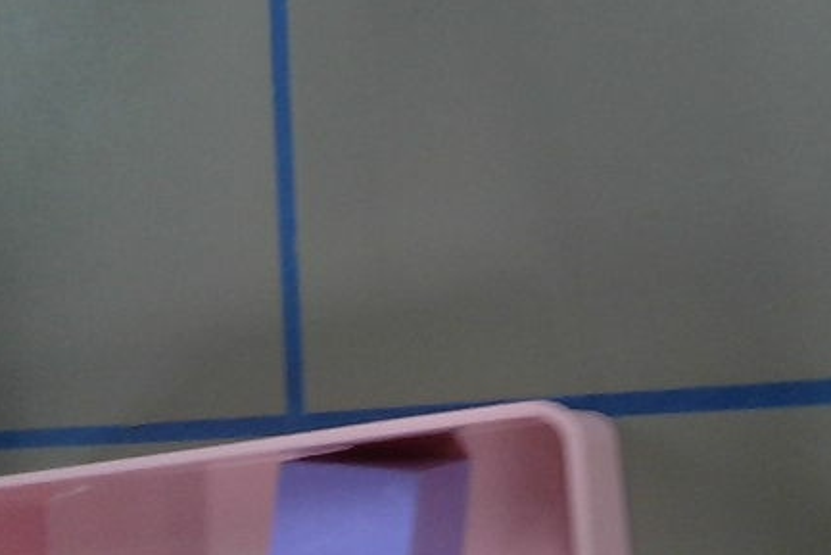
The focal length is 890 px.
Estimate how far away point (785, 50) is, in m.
0.361
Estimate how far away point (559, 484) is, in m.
0.376
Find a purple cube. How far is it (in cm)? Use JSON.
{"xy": [367, 540], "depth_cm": 33.9}
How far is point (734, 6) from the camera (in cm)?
36.9
